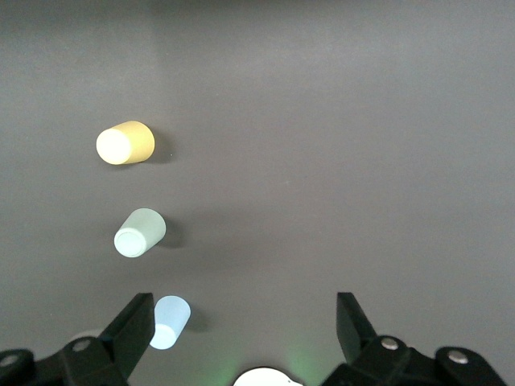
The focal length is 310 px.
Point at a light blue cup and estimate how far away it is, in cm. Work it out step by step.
Pixel: (170, 322)
Opposite edges: (167, 348), (174, 296)
Size in pixels = √((174 - 167)² + (348 - 296)²) = 52 px
True size ≈ 10.3 cm
Distance from the camera = focal length · true size / size in pixels = 310 · 10.3 / 52 = 61.4 cm
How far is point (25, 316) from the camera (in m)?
0.669
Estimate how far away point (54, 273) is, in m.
0.643
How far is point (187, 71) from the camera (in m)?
0.541
